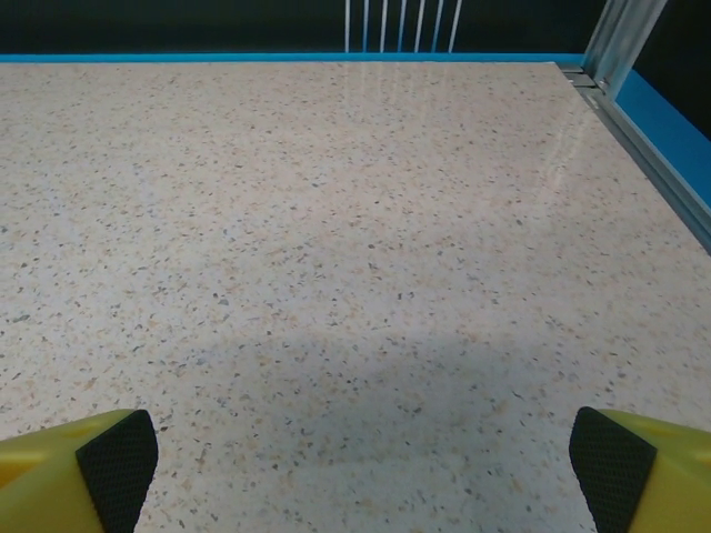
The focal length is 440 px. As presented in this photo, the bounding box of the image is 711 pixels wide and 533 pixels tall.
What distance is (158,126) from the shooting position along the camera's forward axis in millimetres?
334

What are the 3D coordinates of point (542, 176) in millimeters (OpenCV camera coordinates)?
(135, -69, 314)

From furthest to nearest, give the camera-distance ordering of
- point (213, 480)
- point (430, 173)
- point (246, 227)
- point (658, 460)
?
point (430, 173)
point (246, 227)
point (213, 480)
point (658, 460)

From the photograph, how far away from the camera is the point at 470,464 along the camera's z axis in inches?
7.22

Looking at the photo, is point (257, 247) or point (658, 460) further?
point (257, 247)

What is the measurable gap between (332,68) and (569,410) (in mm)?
350

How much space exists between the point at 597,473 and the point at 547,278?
18.2 cm

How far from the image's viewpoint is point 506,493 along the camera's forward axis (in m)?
0.176

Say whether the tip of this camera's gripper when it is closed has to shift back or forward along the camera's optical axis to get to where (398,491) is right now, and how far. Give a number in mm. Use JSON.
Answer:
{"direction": "forward", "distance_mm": 82}

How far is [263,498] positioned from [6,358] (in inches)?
5.65

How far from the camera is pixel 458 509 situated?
172 mm

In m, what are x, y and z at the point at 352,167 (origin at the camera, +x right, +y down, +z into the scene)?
(-0.003, -0.074, 0.310)

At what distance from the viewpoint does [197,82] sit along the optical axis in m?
0.380

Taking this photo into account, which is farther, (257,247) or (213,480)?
(257,247)

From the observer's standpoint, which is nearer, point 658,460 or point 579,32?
point 658,460

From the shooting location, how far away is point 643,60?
0.439m

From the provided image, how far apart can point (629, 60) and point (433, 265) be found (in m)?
0.348

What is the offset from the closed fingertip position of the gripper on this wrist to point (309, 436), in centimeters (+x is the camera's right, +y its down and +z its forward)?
(-2.2, 3.7, 9.5)

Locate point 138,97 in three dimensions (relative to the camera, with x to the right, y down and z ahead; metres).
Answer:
(-0.183, -0.146, 0.361)

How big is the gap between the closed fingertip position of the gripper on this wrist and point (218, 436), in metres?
0.118

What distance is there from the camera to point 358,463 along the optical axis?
0.182 meters

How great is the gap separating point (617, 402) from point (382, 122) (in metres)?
0.254

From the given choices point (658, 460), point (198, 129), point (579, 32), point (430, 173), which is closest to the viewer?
point (658, 460)

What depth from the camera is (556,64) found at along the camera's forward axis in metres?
0.432

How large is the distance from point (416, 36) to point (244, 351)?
380mm

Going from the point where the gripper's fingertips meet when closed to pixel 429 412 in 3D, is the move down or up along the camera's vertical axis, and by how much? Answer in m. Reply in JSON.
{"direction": "down", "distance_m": 0.030}

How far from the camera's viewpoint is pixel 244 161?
0.310 meters
